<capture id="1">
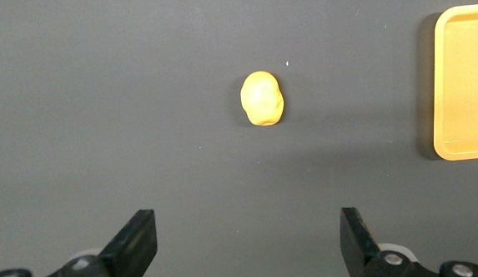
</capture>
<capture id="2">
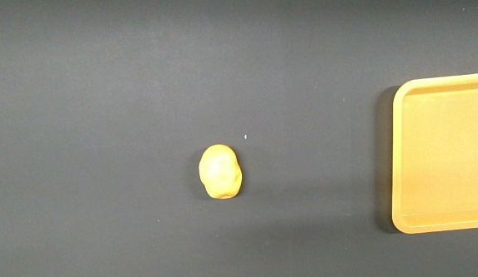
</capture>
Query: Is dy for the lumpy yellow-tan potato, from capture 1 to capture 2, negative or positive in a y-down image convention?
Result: positive
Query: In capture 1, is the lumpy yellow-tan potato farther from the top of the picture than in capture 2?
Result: no
